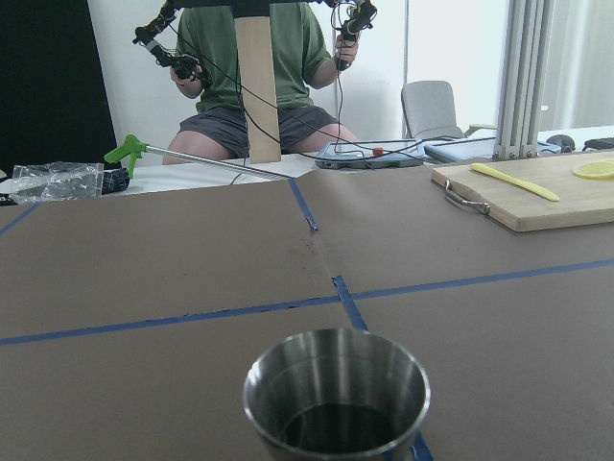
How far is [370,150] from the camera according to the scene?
1263mm

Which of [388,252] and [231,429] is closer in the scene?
[231,429]

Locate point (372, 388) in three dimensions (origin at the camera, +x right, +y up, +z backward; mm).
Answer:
(20, -47, -134)

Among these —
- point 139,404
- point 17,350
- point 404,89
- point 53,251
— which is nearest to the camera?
point 139,404

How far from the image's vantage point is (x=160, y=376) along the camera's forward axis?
0.302 m

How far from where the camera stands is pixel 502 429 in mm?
243

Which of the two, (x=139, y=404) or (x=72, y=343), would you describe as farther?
(x=72, y=343)

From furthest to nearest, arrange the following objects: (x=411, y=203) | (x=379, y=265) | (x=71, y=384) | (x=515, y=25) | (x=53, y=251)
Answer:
(x=515, y=25), (x=411, y=203), (x=53, y=251), (x=379, y=265), (x=71, y=384)

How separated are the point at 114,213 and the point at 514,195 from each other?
538 millimetres

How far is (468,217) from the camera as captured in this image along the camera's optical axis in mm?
541

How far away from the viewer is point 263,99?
4.187 feet

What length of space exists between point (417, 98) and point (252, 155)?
49.57 inches

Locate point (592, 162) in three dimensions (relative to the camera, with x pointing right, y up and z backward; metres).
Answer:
(0.410, 0.101, -0.641)

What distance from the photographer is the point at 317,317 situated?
35.7cm

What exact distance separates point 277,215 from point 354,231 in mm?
117

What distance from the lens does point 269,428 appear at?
0.124 metres

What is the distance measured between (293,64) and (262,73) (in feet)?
1.520

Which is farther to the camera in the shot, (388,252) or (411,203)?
(411,203)

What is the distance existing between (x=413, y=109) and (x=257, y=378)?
2285 mm

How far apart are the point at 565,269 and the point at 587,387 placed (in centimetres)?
16.5

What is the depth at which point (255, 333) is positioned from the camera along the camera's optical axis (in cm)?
34.1

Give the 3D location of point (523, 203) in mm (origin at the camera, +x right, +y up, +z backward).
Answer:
(255, 35, -527)

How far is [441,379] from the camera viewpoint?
28.2 cm
